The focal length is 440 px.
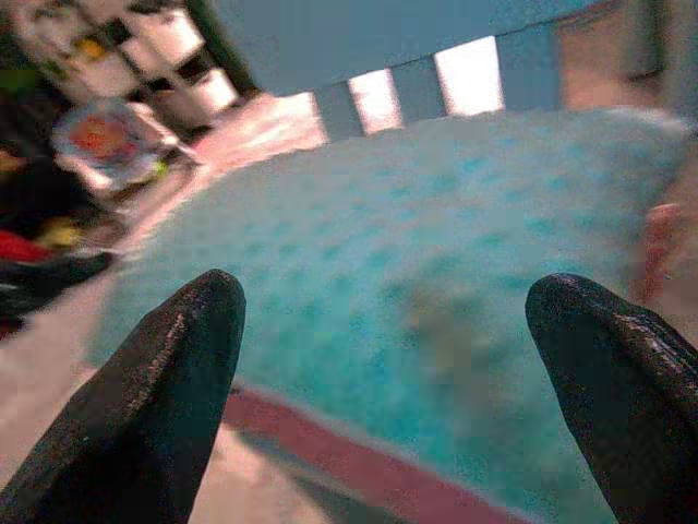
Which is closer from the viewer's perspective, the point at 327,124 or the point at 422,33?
the point at 422,33

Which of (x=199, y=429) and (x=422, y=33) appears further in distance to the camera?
(x=422, y=33)

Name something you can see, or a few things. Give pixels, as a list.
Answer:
- pillow (436,272)

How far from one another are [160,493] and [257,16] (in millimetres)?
439

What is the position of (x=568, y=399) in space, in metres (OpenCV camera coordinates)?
(0.043, 0.027, 0.087)

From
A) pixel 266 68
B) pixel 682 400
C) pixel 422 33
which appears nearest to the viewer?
pixel 682 400

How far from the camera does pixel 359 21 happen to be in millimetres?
370

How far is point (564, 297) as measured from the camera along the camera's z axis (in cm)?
9.0

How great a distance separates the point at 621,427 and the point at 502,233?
8.8 cm

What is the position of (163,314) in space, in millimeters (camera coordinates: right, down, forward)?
(-33, 10, 78)

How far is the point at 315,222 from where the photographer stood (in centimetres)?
20.9

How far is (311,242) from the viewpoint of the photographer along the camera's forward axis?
0.646ft

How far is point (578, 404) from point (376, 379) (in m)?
0.072

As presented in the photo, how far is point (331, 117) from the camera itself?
1.480ft

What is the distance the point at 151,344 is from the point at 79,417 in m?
0.014

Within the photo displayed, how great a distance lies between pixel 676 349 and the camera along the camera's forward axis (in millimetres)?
67

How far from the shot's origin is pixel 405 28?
1.174 ft

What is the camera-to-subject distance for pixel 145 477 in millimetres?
61
